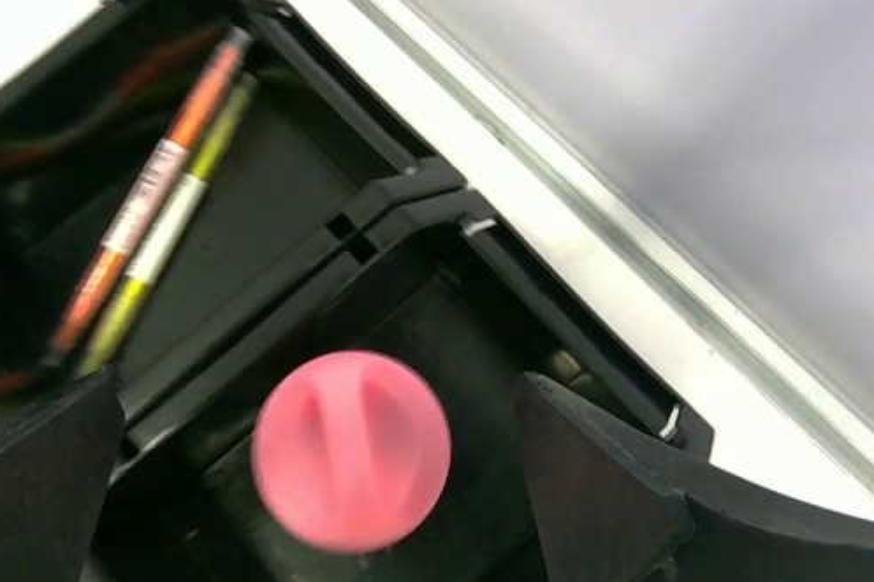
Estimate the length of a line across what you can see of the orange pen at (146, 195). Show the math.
True size: about 15.4 cm
Edge pixels: (48, 360), (245, 31)
Apparent size = sqrt((245 - 48)^2 + (360 - 31)^2) = 383 px
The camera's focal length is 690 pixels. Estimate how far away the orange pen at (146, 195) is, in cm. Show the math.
Depth = focal length * true size / apparent size = 690 * 15.4 / 383 = 27.7 cm
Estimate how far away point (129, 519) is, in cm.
23.2
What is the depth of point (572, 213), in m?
0.286
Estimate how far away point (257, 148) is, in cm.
29.8
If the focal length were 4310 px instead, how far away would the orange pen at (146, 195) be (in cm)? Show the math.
Depth = focal length * true size / apparent size = 4310 * 15.4 / 383 = 173.3 cm
